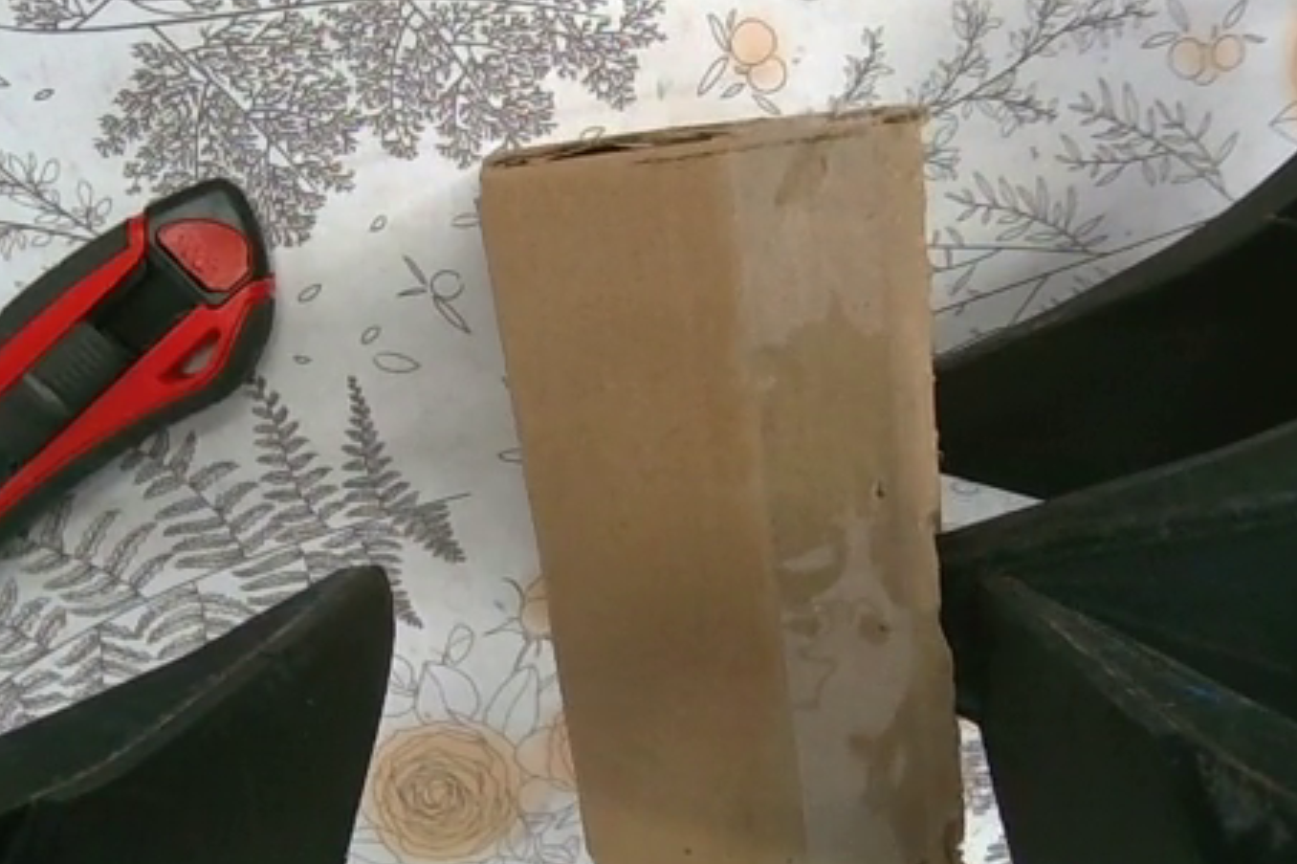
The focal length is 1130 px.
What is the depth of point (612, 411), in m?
0.15
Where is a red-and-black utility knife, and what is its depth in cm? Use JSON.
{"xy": [147, 325], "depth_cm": 22.9}
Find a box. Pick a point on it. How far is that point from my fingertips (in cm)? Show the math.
Where the fingertips would meet: at (678, 600), depth ~ 14.9 cm
Box: at (707, 288), depth ~ 13.7 cm
Forward = object depth - fingertip depth = 13.7 - 14.9 = -1.2 cm
Right of the fingertips ~ 0.4 cm
Down from the fingertips ~ -3.9 cm
Total distance = sqrt(forward**2 + right**2 + down**2) = sqrt((-1.2)**2 + 0.4**2 + (-3.9)**2) = 4.1 cm
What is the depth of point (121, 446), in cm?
23.5
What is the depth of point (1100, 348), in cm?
20.3
